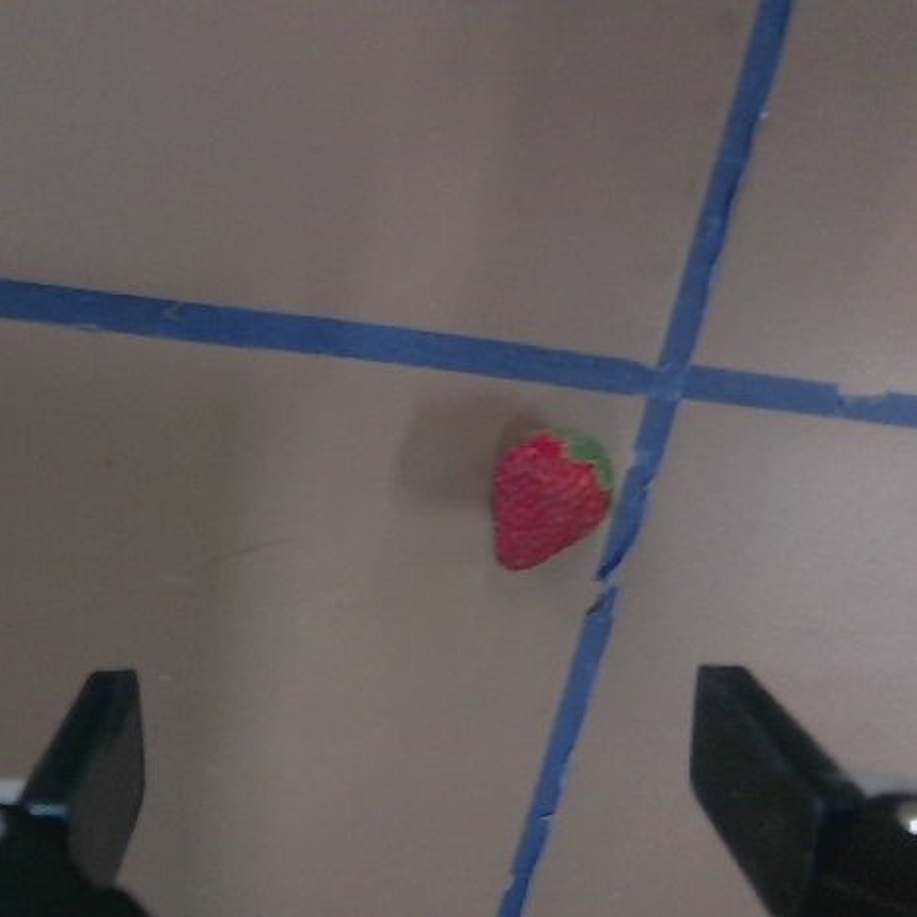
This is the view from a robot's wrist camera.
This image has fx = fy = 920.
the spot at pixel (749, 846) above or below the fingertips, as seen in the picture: below
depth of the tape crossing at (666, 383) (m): 0.257
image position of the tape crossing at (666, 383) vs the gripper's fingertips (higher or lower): higher
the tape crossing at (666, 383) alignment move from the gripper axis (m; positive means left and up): [-0.075, 0.041]
